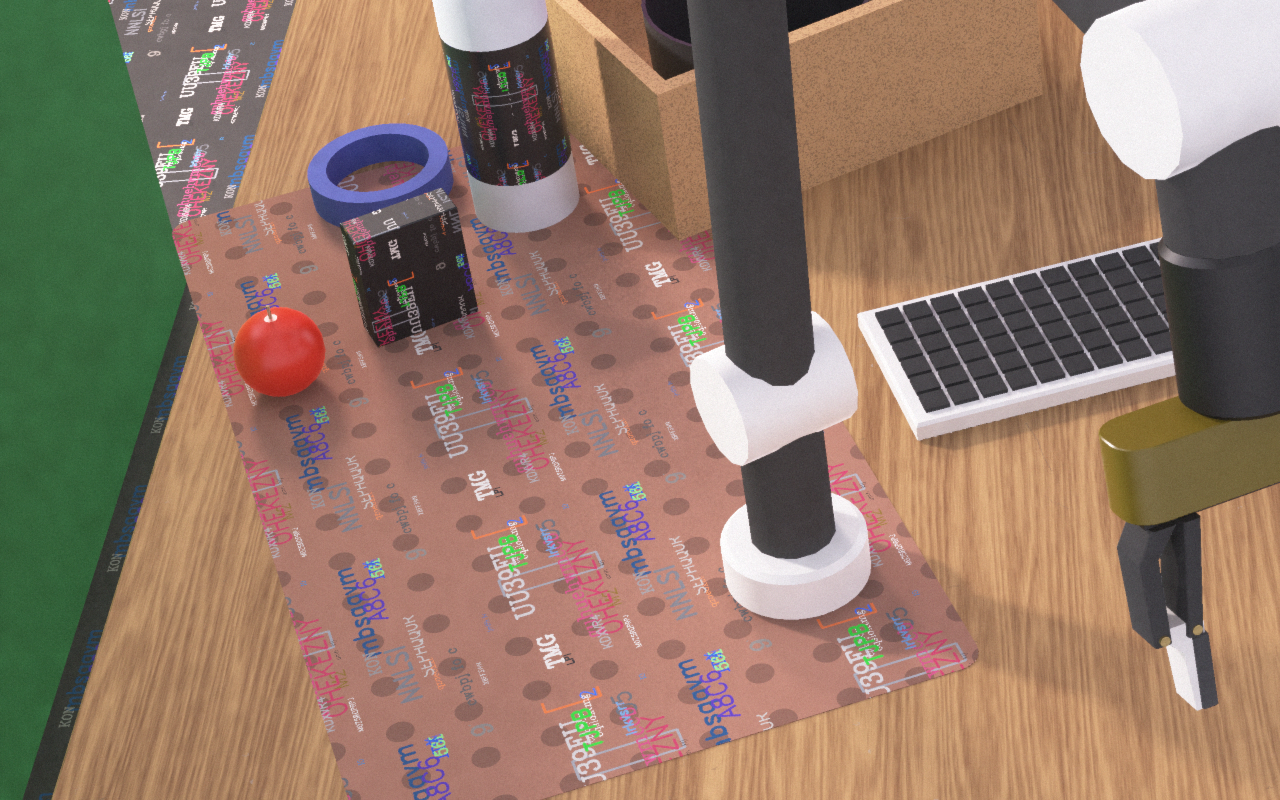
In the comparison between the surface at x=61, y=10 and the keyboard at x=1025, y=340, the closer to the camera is the keyboard at x=1025, y=340.
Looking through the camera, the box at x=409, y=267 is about 7ft away.
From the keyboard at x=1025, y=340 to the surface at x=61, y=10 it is 4ft.
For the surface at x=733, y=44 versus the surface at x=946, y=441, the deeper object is the surface at x=946, y=441.
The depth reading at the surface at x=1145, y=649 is 6ft.
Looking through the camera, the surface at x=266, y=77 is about 12ft away.
